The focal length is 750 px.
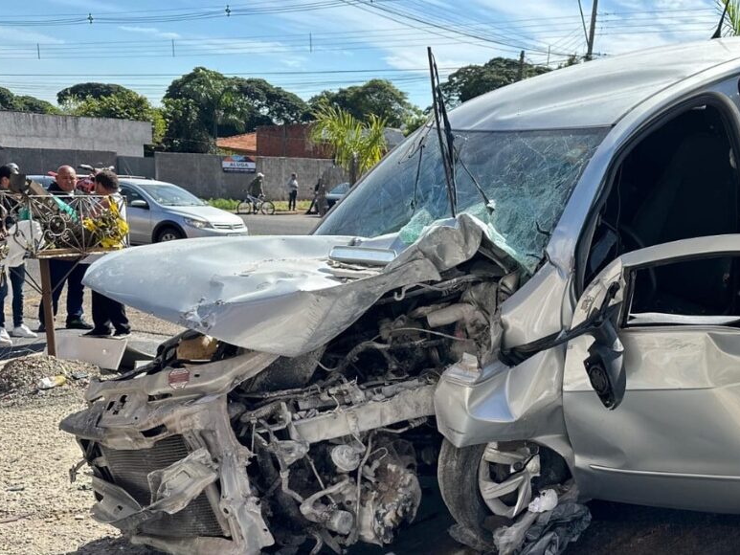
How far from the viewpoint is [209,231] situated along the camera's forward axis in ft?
48.6

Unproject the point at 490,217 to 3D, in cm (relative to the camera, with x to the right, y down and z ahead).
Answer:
(55, -27, 338)

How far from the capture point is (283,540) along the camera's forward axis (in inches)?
129

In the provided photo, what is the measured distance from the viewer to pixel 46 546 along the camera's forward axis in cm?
384

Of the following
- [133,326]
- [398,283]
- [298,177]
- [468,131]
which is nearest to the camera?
[398,283]

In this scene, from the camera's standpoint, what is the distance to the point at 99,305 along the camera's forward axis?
7.33 meters

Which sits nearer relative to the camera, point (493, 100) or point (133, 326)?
point (493, 100)

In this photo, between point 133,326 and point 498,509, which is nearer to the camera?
point 498,509

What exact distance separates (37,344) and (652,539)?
21.5ft

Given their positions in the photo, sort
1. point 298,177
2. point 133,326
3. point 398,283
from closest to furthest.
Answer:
point 398,283, point 133,326, point 298,177

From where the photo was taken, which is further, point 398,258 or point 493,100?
point 493,100

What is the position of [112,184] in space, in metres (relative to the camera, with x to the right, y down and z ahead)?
(-2.54, -0.92, 7.50)

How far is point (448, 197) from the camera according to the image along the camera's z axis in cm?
361

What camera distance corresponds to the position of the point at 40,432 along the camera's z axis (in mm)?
5430

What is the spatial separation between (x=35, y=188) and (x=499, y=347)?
219 inches

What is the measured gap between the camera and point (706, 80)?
3.30m

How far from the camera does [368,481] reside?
127 inches

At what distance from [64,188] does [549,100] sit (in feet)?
20.3

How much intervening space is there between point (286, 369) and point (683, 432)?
5.22ft

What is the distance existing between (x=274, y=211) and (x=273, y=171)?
9.03 m

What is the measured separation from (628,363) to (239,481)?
1.58 m

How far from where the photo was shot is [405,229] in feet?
11.9

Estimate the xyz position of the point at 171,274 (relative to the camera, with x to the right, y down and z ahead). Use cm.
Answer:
(-81, -1, 311)
